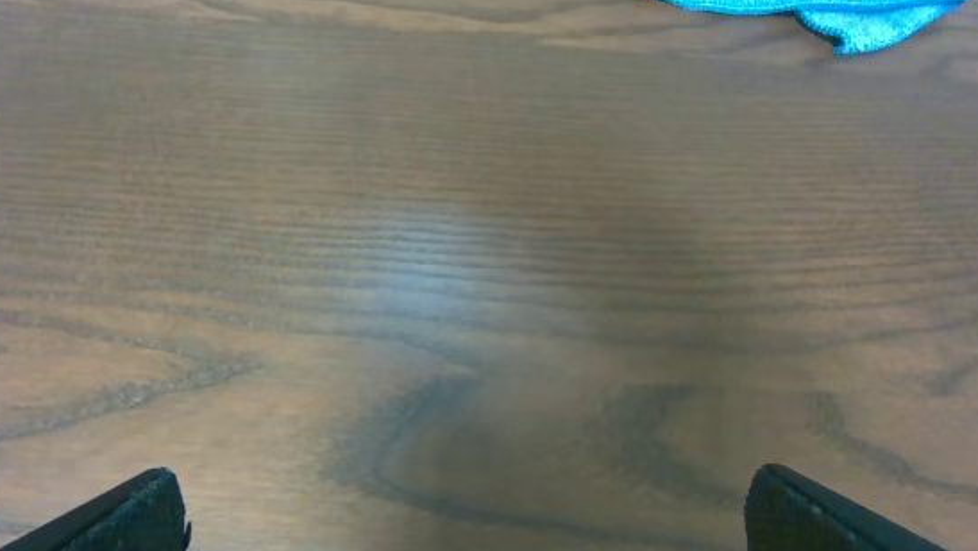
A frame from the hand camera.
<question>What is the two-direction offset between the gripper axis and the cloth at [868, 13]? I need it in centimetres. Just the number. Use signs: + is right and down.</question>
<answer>[22.2, -8.2]</answer>
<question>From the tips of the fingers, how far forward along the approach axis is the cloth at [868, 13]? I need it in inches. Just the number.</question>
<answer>11.0</answer>
